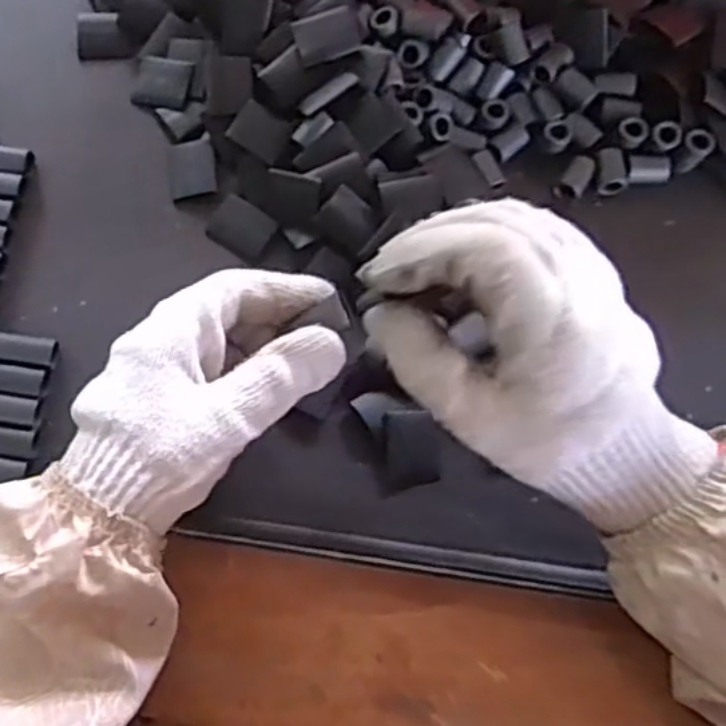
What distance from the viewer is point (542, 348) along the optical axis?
1.016 feet

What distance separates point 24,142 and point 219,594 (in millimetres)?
265

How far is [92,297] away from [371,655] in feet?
0.724

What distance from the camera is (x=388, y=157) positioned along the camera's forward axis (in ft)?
1.431

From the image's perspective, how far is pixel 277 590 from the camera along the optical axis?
0.372 meters

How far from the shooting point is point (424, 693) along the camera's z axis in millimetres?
379

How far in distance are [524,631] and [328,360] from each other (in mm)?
161

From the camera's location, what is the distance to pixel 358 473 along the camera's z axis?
40.4 cm

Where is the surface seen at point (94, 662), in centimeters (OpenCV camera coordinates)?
(-10.6, 11.8, 30.4)

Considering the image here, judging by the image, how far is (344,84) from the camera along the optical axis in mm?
431

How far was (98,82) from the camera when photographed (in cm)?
44.6

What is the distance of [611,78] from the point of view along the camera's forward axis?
0.480 meters

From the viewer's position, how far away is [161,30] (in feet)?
1.486

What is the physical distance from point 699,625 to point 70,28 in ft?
1.394

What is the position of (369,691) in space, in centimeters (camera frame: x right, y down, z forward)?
(-0.1, 14.6, 37.2)

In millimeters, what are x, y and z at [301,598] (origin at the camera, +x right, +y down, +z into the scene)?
(-32, 107, 374)

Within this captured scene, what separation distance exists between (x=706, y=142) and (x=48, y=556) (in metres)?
0.383
